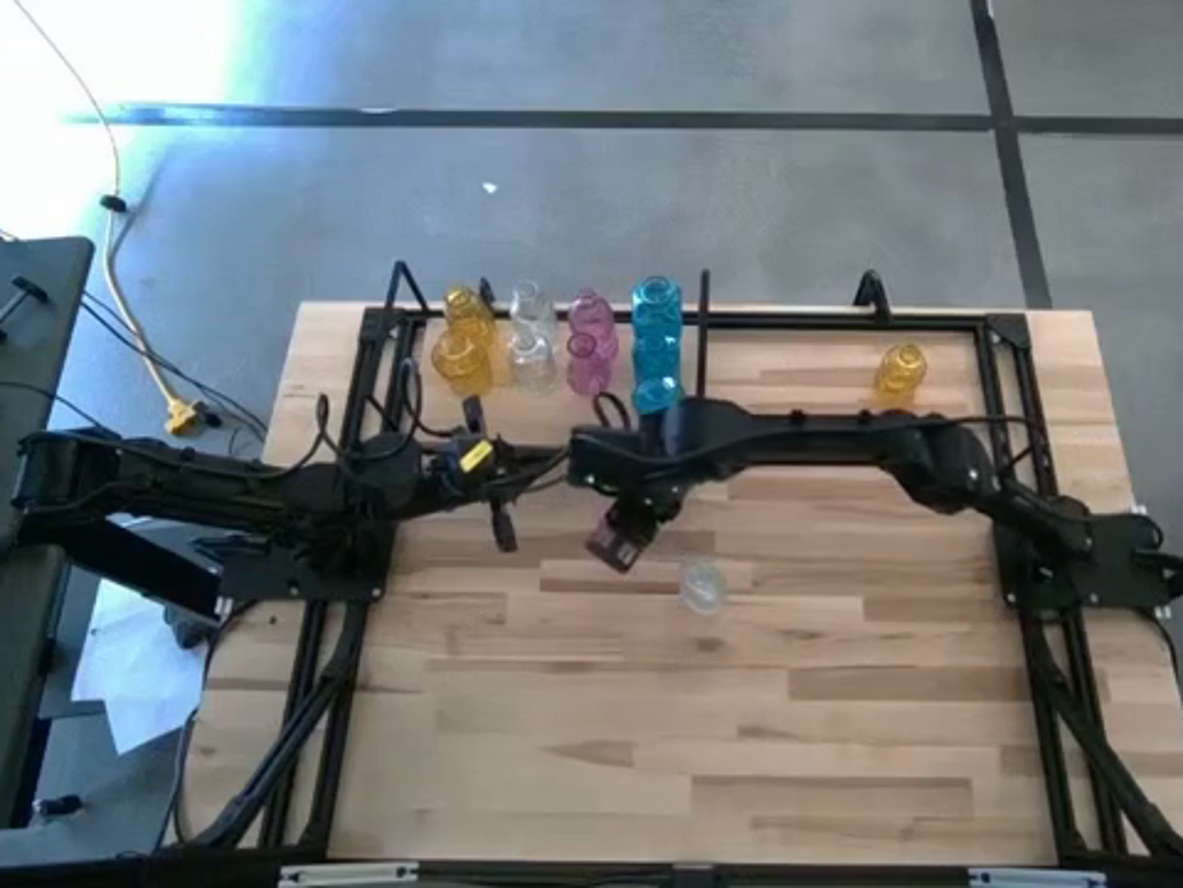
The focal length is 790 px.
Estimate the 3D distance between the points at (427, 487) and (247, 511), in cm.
19.8
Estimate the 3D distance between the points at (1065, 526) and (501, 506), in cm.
64.1
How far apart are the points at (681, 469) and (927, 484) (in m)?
0.228
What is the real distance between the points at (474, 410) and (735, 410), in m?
0.334
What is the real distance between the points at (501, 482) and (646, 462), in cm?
22.2
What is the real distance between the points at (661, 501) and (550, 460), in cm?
17.1
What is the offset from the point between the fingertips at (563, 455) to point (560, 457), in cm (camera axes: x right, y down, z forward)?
-0.2, 0.3, -0.7
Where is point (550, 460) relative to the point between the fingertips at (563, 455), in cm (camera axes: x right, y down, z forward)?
-1.3, 0.6, -1.2
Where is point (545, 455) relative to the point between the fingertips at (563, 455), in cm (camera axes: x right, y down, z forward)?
-1.8, 0.0, -1.2
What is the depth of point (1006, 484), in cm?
82.0
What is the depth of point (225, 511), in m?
0.841
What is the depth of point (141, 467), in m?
0.735
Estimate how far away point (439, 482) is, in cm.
86.6
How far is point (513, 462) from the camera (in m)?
0.915
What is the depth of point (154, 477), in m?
0.737
